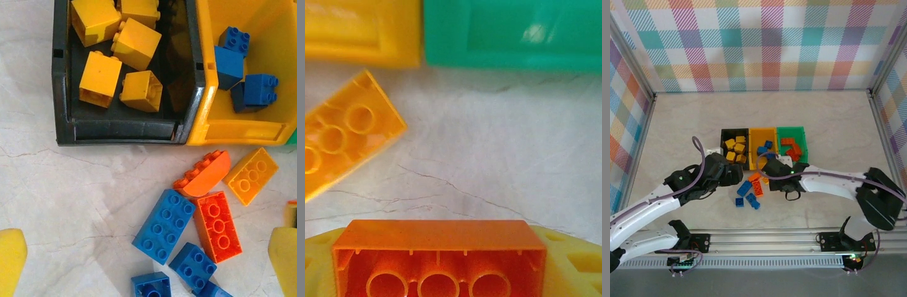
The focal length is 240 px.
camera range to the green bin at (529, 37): 3.4in
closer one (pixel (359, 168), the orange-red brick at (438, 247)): The orange-red brick at (438, 247)
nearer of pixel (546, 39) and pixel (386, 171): Pixel (546, 39)
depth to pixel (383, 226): 3.5in
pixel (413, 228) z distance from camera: 3.5in
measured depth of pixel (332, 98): 4.0in
